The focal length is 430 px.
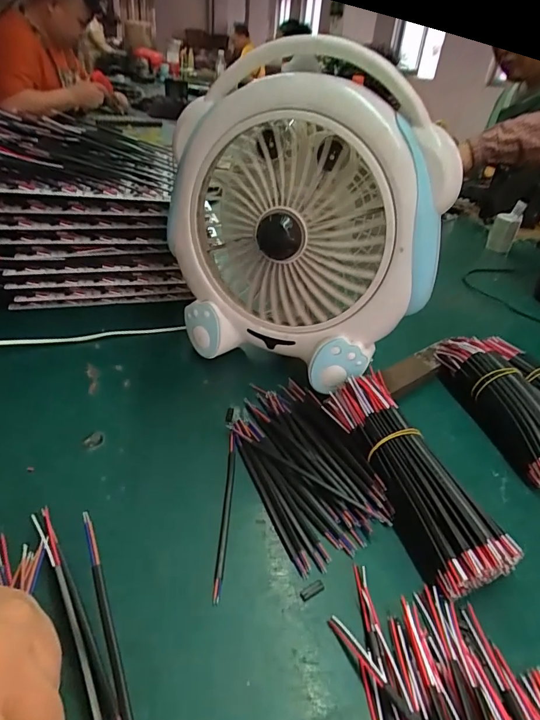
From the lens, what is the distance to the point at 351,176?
13.03 inches

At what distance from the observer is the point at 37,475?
1.060ft

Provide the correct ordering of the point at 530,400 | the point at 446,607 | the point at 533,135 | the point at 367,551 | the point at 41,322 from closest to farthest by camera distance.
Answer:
the point at 446,607, the point at 367,551, the point at 530,400, the point at 41,322, the point at 533,135

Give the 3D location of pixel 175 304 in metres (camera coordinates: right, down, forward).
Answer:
(-0.123, -0.073, 0.560)

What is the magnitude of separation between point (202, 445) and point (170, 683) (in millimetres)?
167

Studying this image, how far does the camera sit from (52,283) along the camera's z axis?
500mm

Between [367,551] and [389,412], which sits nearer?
[367,551]

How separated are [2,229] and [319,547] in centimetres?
45.0

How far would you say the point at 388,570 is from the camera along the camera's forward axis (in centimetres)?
28.5

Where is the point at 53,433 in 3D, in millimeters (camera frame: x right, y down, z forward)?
(-177, 60, 351)

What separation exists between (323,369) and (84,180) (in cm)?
32.0

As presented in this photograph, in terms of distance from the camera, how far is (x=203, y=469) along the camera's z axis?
340 mm

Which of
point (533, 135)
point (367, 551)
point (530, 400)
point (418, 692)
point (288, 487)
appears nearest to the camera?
point (418, 692)

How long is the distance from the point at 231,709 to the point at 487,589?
17.4cm

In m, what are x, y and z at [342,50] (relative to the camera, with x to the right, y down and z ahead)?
(0.047, -0.202, 0.280)

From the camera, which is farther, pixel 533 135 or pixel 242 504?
pixel 533 135

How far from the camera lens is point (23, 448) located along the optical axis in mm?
334

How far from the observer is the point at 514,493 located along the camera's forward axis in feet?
1.133

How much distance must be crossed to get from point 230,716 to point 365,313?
294 mm

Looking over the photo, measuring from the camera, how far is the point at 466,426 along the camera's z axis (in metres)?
0.412

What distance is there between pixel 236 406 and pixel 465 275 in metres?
0.502

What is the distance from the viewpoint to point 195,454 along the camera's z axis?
0.354 meters

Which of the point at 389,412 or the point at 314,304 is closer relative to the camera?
the point at 389,412
